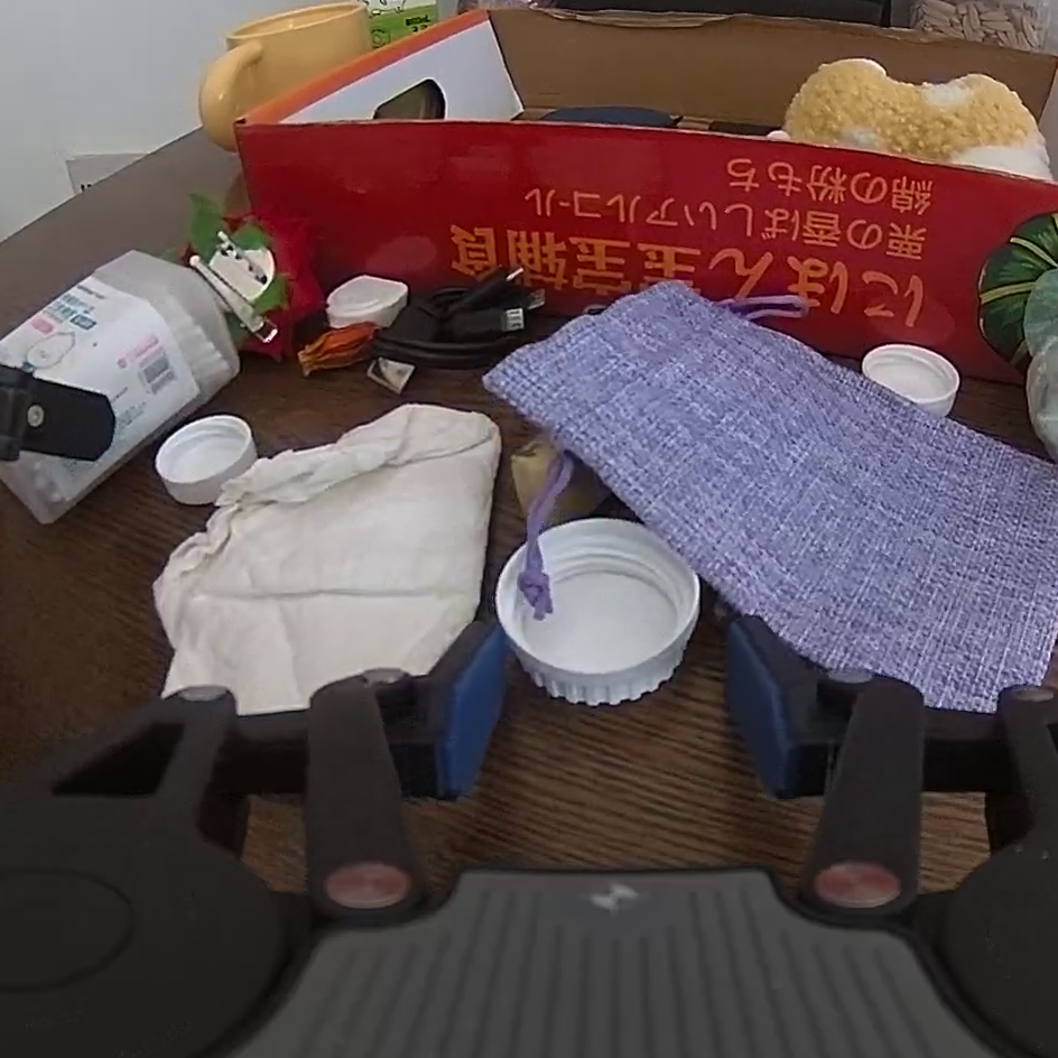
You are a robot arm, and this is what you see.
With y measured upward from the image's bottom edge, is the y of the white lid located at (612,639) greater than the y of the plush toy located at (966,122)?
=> no
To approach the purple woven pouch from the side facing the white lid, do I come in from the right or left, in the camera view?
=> left
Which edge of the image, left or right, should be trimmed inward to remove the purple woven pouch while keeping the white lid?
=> right
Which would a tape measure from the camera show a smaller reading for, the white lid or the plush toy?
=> the white lid
